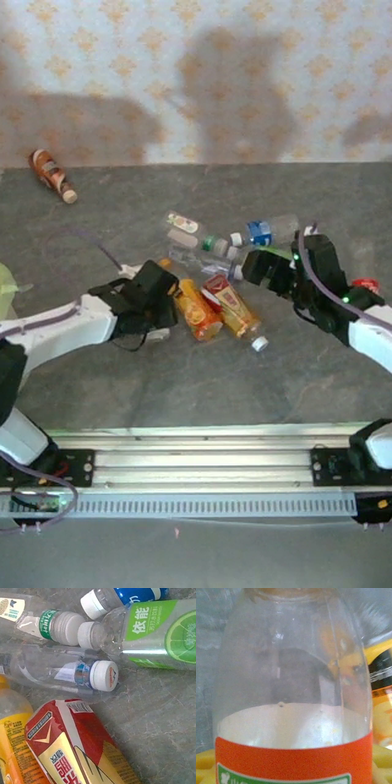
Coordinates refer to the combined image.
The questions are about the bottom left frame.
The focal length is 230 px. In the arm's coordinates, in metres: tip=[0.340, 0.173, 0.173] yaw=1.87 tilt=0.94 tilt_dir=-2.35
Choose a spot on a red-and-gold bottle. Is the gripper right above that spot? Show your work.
Red-and-gold bottle: at (80, 765)
Where the gripper would land: (171, 752)
Gap right in the picture ≈ -0.061 m
Gap up in the picture ≈ -0.010 m
Picture right, in the arm's axes = (cos(yaw), sin(yaw)) = (cos(1.87), sin(1.87)) = (-0.295, 0.956)
Picture up, in the arm's axes = (-sin(yaw), cos(yaw)) = (-0.956, -0.295)
Move = gap right × picture right + gap up × picture up = -0.061 × (-0.295, 0.956) + (-0.010) × (-0.956, -0.295) = (0.028, -0.055) m
New position = tip + move = (0.340, 0.173) + (0.028, -0.055) = (0.368, 0.118) m
Distance to move = √(0.028² + (-0.055)²) = 0.062 m
Lined up (within 0.02 m)? 0.062 ≥ 0.02, so no
